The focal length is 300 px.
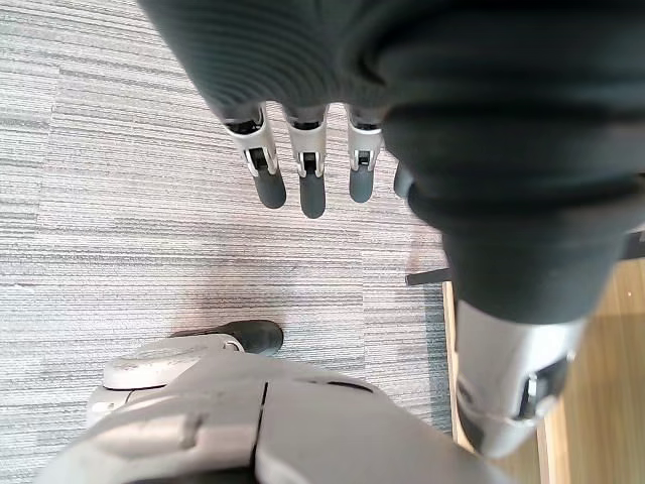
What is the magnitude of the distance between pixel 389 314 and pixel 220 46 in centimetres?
58.1

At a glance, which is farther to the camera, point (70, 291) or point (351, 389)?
point (70, 291)

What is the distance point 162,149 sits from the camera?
515 millimetres

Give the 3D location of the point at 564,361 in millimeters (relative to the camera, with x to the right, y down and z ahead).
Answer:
(49, 23, 64)

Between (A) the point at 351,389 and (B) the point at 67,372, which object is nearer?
(A) the point at 351,389

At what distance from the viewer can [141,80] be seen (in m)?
0.519

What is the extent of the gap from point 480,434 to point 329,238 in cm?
51.4

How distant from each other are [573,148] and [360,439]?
73mm

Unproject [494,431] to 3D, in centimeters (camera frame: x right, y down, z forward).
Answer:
(4.0, 4.5, 7.5)

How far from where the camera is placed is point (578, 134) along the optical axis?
42mm

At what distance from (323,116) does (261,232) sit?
432 mm

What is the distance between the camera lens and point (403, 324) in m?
0.608

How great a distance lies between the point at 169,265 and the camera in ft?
1.632

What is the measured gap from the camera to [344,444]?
0.072 metres

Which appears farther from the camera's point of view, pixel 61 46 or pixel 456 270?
pixel 61 46

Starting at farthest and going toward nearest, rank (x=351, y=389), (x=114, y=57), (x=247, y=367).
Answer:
(x=114, y=57)
(x=247, y=367)
(x=351, y=389)

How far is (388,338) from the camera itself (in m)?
0.595

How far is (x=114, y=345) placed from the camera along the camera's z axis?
1.517 ft

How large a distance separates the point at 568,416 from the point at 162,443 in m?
0.451

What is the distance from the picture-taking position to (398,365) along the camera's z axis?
0.594 meters

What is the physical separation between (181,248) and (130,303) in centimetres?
11.1

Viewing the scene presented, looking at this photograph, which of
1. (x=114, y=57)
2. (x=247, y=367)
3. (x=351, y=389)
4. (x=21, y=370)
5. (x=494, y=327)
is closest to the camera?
(x=494, y=327)

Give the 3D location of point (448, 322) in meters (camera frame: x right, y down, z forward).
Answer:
(0.211, 0.128, 0.545)
